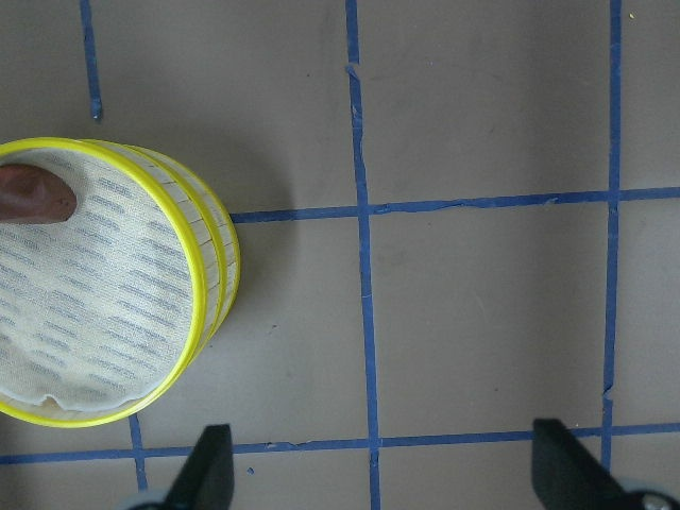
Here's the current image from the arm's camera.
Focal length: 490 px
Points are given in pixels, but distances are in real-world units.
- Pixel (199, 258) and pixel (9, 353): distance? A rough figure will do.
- About 19 cm
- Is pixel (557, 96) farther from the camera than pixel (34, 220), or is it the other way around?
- Pixel (557, 96)
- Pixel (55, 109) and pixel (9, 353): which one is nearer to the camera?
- Pixel (9, 353)
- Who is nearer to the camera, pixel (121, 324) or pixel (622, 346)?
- Pixel (121, 324)
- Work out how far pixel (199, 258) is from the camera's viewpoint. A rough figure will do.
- About 36 cm
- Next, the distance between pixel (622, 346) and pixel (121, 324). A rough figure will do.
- About 46 cm
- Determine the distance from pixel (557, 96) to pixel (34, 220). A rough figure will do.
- About 45 cm
